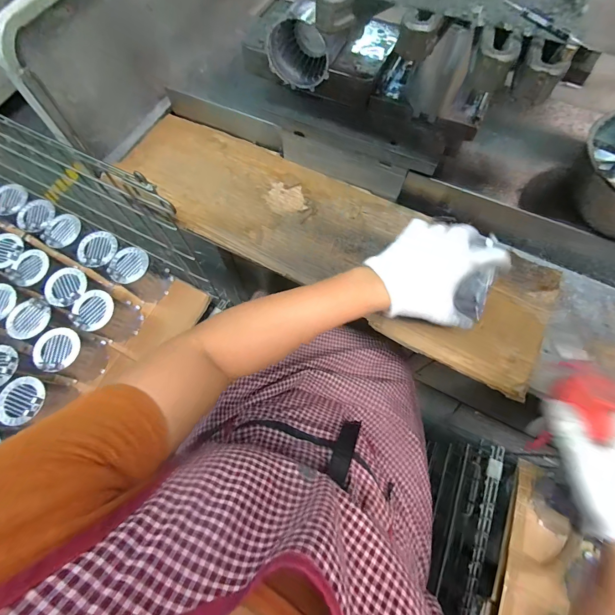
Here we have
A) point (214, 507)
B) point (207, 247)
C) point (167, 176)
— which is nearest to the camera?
point (214, 507)

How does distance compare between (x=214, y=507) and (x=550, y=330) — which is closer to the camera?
(x=214, y=507)

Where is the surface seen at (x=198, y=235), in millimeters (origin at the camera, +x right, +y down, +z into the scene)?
(-182, -122, 551)

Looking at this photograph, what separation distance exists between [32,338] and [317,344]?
57.1 cm

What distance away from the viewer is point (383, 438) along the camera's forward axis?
0.54 metres

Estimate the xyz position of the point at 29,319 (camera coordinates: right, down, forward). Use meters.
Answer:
(-0.572, 0.024, 0.666)

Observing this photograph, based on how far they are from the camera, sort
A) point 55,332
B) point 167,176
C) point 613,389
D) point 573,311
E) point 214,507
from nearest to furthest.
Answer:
point 214,507
point 613,389
point 573,311
point 167,176
point 55,332

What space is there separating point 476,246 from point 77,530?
1.369ft

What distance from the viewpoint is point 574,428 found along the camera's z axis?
32.6cm

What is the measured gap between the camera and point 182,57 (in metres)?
0.66

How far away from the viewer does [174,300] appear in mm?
797

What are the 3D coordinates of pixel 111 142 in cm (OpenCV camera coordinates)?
(-38.2, -32.2, 62.8)

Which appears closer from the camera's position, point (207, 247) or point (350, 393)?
point (350, 393)

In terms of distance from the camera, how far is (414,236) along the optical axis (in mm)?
395

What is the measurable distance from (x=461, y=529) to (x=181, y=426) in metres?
0.71

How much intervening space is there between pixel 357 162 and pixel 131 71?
46.2cm

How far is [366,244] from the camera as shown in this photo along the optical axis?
0.53 meters

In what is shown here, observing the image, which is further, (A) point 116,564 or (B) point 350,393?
(B) point 350,393

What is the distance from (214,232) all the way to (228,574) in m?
0.44

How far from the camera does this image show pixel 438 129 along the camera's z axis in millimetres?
484

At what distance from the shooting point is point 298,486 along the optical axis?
0.30 meters

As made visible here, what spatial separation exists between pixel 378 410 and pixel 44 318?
68.2 cm

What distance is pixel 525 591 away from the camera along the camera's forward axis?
1.866 ft
